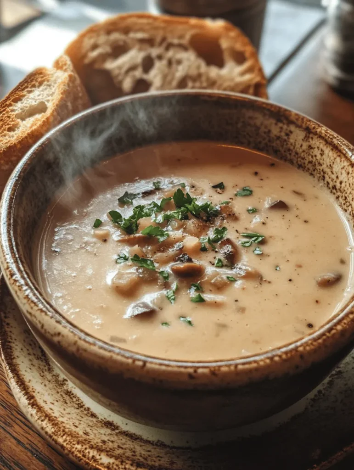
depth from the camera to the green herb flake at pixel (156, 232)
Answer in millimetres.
Depth: 319 millimeters.
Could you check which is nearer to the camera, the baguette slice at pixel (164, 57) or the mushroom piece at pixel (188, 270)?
The mushroom piece is closest.
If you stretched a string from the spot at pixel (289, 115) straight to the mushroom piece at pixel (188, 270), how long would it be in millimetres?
92 millimeters
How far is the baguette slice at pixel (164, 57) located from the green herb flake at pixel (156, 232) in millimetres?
Somewhere around 146 millimeters.
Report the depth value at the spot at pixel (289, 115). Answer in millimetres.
I'd say 350 millimeters.
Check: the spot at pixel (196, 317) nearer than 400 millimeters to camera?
yes
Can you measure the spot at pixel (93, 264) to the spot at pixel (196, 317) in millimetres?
They're about 49 millimeters apart.
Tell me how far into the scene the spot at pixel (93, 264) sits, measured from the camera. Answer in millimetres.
The spot at pixel (93, 264) sits about 312 millimeters away.
